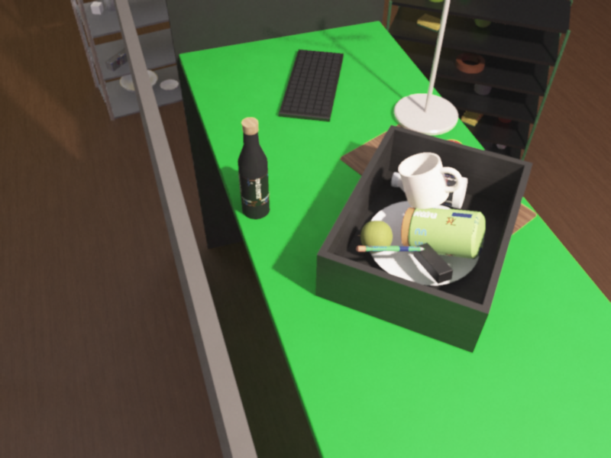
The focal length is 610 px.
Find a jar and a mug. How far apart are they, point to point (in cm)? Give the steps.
Jar: at (444, 230), depth ≈ 111.7 cm
Mug: at (428, 183), depth ≈ 112.3 cm
Difference in the image plane ≈ 9.3 cm
Depth difference = 112.3 - 111.7 = 0.6 cm
Total distance = sqrt(difference in the image plane^2 + depth difference^2) = sqrt(9.3^2 + 0.6^2) = 9.3 cm
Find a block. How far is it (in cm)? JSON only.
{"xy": [433, 263], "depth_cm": 109.1}
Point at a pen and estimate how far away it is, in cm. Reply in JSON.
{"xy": [388, 249], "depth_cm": 107.7}
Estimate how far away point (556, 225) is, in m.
2.42
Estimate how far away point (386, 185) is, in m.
1.34
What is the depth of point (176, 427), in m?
1.83
